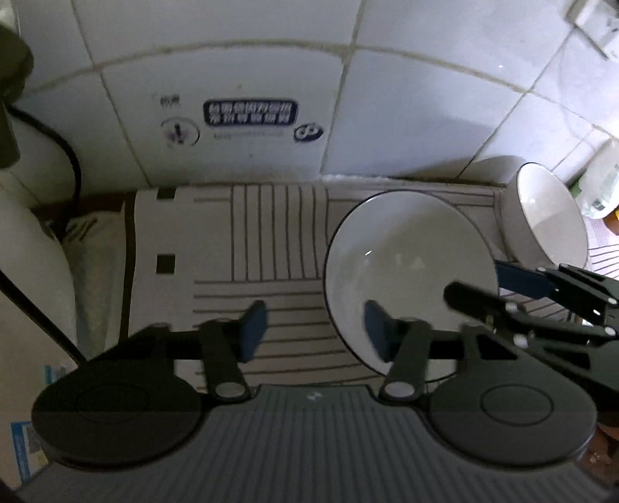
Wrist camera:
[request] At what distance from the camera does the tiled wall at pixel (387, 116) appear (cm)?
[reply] around 19.0 cm
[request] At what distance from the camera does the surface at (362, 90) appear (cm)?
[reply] around 16.7 cm
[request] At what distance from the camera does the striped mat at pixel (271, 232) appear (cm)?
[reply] around 21.2 cm
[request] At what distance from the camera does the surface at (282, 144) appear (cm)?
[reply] around 20.5 cm
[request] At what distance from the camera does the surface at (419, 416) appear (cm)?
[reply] around 5.1 cm
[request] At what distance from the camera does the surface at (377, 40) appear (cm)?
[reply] around 13.2 cm
